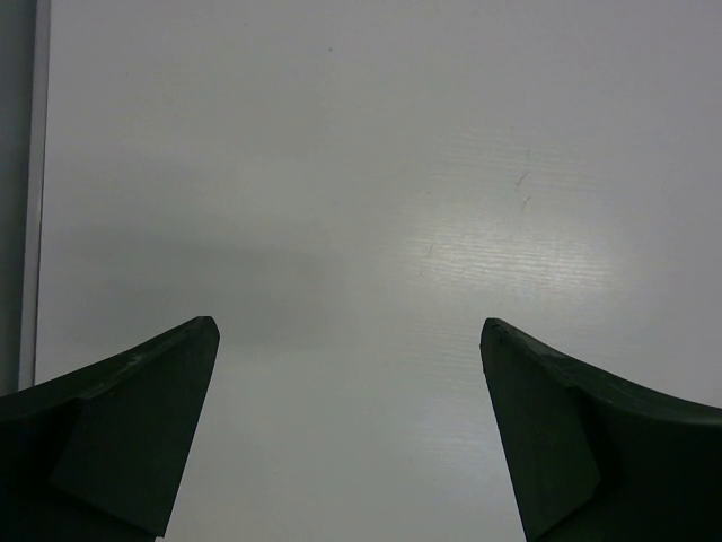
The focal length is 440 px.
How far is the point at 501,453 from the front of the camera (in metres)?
0.356

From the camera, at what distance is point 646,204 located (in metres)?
0.345

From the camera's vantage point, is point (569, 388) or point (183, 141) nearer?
point (569, 388)

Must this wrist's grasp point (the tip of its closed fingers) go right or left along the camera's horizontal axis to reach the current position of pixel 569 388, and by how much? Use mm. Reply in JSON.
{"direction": "right", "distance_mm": 46}

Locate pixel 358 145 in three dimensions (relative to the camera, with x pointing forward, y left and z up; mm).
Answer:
(325, 4, 97)

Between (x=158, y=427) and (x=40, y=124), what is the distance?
0.307m

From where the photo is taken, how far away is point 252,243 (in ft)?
1.073

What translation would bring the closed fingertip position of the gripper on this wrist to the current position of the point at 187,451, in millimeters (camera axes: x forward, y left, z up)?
(-23, 45, -34)

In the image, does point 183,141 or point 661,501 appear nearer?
point 661,501

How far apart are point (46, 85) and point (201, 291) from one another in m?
0.180

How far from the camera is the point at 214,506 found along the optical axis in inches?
13.59

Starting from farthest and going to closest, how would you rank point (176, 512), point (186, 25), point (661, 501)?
1. point (176, 512)
2. point (186, 25)
3. point (661, 501)

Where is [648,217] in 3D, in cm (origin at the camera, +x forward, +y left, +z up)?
(34.6, -22.5, 4.7)

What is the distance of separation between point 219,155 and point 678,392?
412 mm

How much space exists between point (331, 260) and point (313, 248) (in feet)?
0.052

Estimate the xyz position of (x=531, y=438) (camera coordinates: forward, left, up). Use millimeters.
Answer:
(104, -40, -39)

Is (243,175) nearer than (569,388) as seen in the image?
No

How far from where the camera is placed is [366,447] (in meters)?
0.348

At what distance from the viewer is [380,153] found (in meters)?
0.327

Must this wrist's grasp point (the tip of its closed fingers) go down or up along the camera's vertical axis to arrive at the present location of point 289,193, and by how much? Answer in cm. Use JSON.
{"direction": "up", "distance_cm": 7.8}

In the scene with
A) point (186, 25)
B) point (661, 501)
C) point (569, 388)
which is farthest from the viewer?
point (186, 25)

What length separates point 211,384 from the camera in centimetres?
33.5

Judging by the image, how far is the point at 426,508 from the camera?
0.357 m

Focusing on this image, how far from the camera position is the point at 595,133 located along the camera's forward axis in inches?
13.24

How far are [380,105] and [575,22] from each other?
6.32 inches

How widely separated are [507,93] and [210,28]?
0.221 meters

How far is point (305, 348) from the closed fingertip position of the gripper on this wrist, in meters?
0.196
